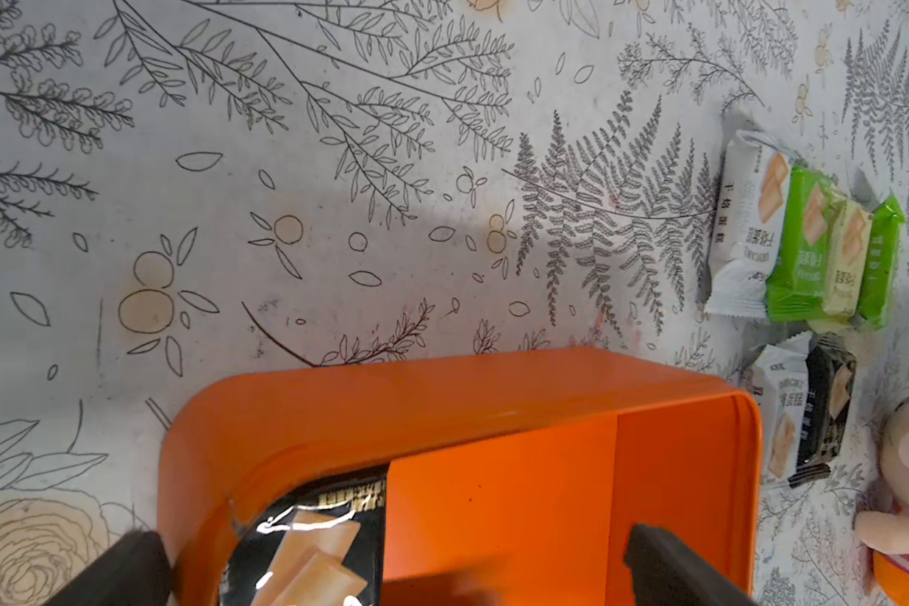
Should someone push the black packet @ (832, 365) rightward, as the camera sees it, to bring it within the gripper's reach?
no
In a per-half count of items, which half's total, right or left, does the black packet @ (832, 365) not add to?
left
